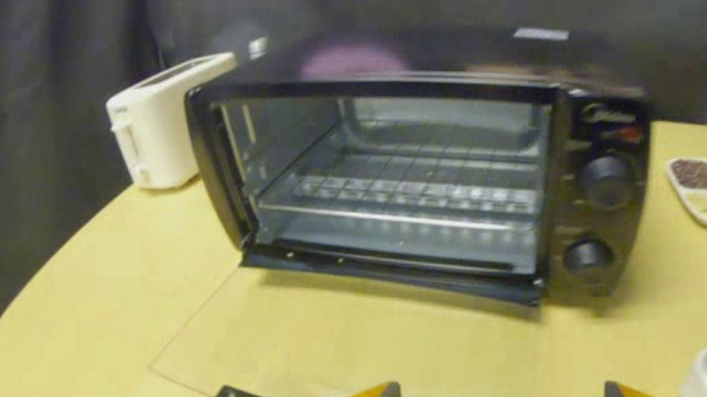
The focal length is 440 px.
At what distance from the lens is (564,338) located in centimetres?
27.4

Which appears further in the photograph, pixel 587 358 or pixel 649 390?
pixel 587 358

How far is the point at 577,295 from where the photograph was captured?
1.018ft

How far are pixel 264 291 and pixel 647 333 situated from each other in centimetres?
32.7

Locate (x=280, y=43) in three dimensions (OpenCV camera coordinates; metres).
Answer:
(-0.170, -0.352, 0.850)

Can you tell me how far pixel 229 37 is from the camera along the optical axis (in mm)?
890

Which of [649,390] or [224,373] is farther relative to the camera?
[224,373]

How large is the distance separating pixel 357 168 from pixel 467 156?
0.122 meters

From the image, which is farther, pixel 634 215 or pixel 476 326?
pixel 476 326

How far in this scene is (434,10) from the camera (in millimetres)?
670

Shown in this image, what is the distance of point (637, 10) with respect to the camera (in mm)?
510

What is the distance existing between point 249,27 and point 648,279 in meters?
0.881

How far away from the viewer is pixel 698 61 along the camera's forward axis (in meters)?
0.504

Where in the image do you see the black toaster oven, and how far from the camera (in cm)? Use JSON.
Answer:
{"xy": [439, 167], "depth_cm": 45.5}

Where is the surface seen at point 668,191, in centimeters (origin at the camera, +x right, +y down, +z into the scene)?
(35.8, -1.3, 41.5)

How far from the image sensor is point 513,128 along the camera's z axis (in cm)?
46.7

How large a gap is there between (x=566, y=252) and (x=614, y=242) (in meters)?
0.035

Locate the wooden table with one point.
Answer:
(89, 335)

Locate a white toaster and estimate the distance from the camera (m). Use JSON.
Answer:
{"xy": [163, 117], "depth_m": 0.588}

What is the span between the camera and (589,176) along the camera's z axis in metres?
0.235
